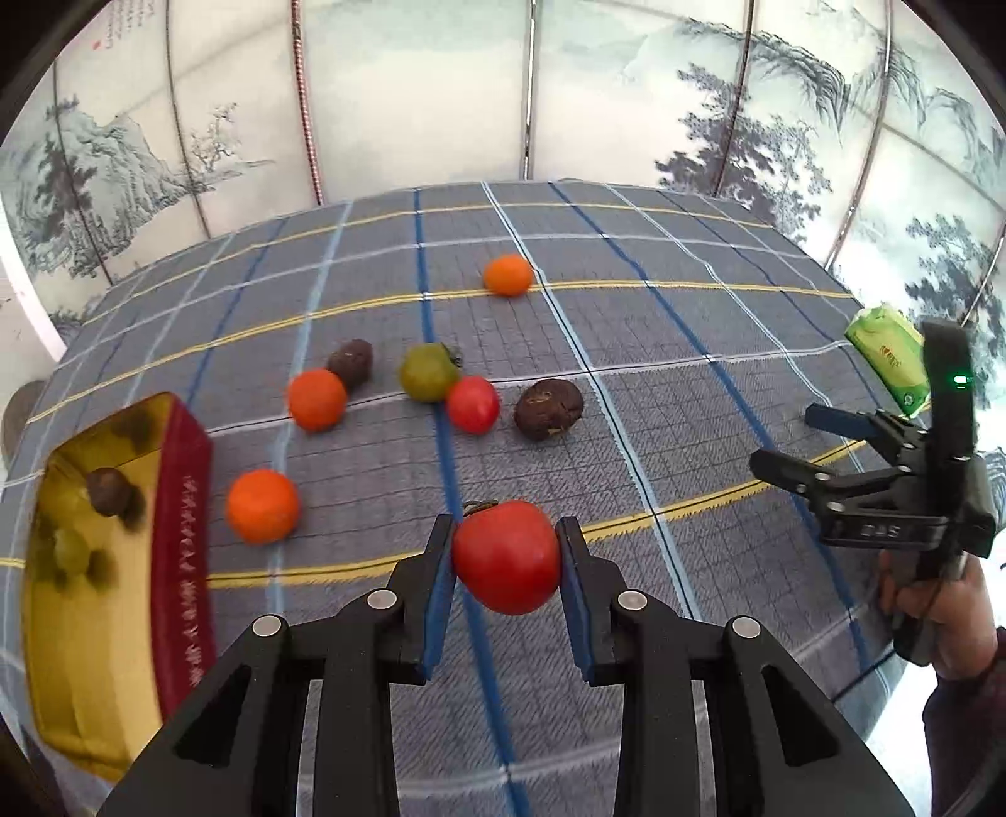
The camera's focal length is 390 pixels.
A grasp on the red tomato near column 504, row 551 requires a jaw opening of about 2.9 cm.
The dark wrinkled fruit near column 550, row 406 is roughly 3.9 cm across.
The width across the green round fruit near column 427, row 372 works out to 3.3 cm.
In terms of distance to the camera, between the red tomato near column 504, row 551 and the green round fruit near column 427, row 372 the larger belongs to the green round fruit.
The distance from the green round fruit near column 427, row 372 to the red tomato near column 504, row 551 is 14.1 cm.
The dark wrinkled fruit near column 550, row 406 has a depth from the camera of 20.3 cm.
